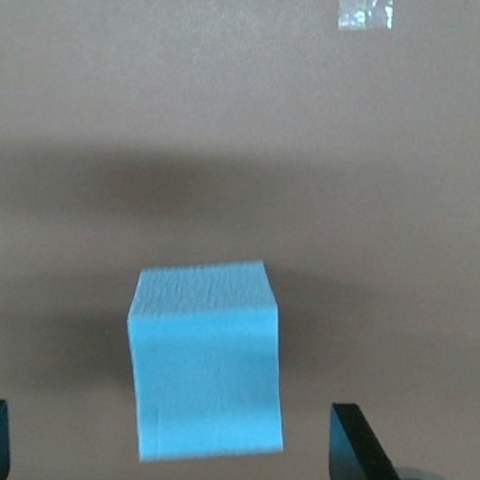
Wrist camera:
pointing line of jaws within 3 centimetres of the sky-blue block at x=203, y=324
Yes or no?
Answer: Yes
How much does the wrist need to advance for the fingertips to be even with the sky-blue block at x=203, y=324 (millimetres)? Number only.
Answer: 47
